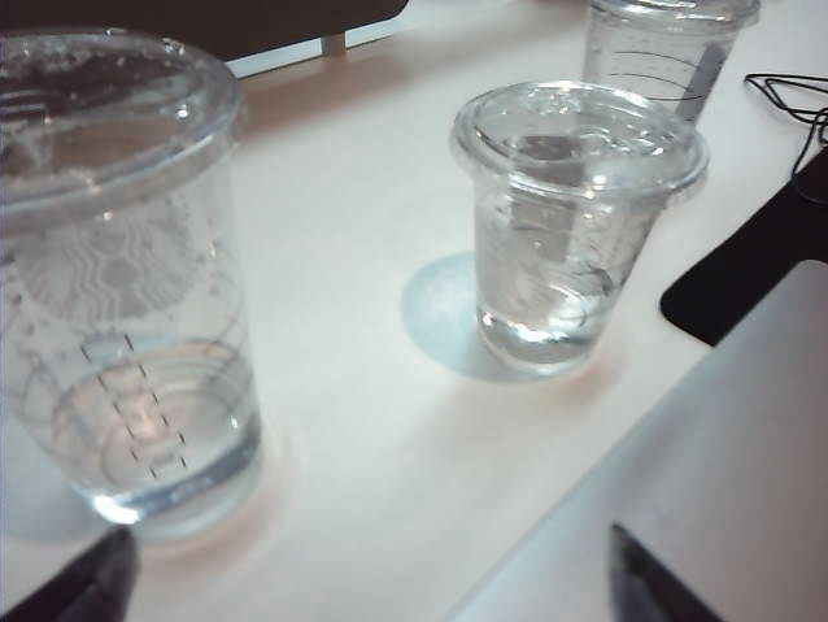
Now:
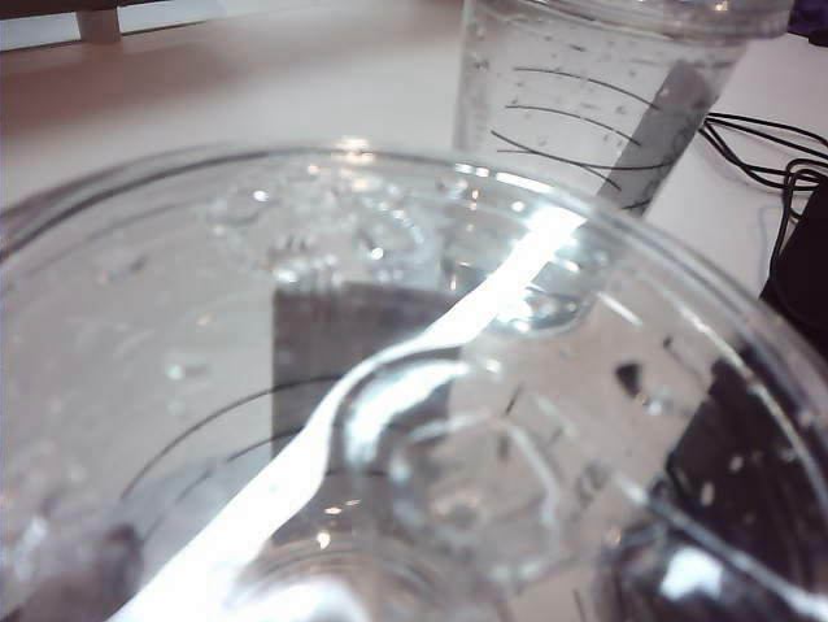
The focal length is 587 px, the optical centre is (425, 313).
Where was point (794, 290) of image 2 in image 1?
[803, 181]
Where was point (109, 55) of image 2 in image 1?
[340, 64]
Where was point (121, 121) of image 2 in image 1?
[364, 104]
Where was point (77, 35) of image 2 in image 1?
[320, 52]
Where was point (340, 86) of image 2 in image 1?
[488, 73]
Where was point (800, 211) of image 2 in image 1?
[826, 137]
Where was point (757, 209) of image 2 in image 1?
[792, 137]
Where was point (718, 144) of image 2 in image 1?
[772, 96]
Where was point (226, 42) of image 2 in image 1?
[408, 49]
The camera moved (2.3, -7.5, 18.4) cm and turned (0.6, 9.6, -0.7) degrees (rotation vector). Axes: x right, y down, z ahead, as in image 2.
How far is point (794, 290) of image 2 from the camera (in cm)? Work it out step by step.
Match in image 1: (803, 181)
Lens distortion: small
Corrected for the turn = (803, 181) rotated by (-0.6, -9.6, 0.7) degrees = (677, 202)
Disparity in x = 677 - 794 = -117 px
Pixels from centre = 677 - 425 = 252 px
Depth = (focal length * move right - pixels from centre * move ahead) / disparity = (587 * 2.3 - 252 * 18.4) / (-117) = (1350.1 - 4636.8) / (-117) = -3286.7 / (-117) = 28.1 cm
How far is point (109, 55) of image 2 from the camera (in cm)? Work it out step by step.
Match in image 1: (340, 64)
Lens distortion: small
Corrected for the turn = (340, 64) rotated by (-0.6, -9.6, 0.7) degrees = (240, 60)
Disparity in x = 240 - 109 = 131 px
Pixels from centre = 240 - 425 = -185 px
Depth = (focal length * move right - pixels from centre * move ahead) / disparity = (587 * 2.3 - (-185) * 18.4) / 131 = (1350.1 - (-3404)) / 131 = 4754.1 / 131 = 36.3 cm
